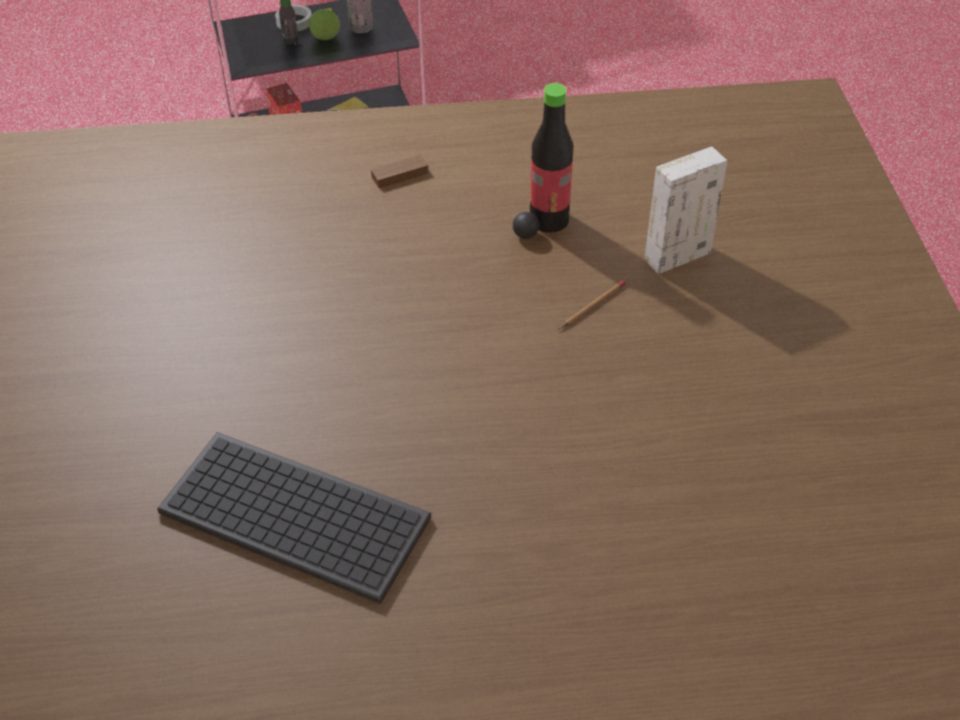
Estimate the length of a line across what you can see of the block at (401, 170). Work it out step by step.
True span ≈ 8.9 cm
Opposite edges: (373, 179), (426, 163)
Apparent span = sqrt((426 - 373)^2 + (179 - 163)^2) = 55 px
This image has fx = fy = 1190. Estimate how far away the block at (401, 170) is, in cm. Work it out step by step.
Distance from the camera = focal length * true span / apparent span = 1190 * 8.9 / 55 = 192.6 cm
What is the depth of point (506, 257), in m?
1.74
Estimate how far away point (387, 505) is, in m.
1.42
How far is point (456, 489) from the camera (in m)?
1.45
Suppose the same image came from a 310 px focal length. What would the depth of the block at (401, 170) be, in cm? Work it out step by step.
Distance from the camera = focal length * true span / apparent span = 310 * 8.9 / 55 = 50.2 cm
